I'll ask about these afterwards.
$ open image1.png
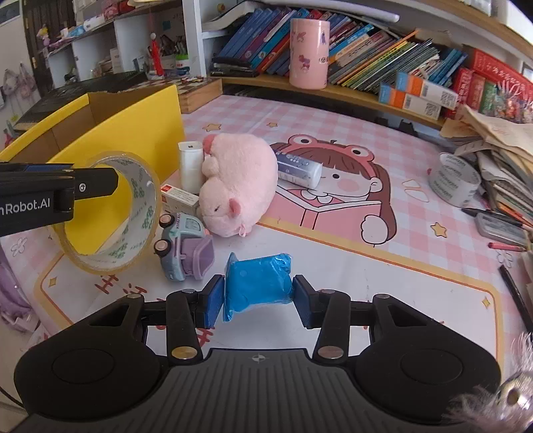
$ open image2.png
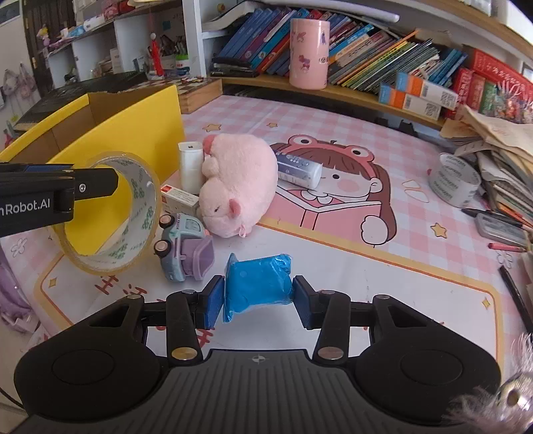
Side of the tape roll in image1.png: right.
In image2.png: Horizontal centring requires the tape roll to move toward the left.
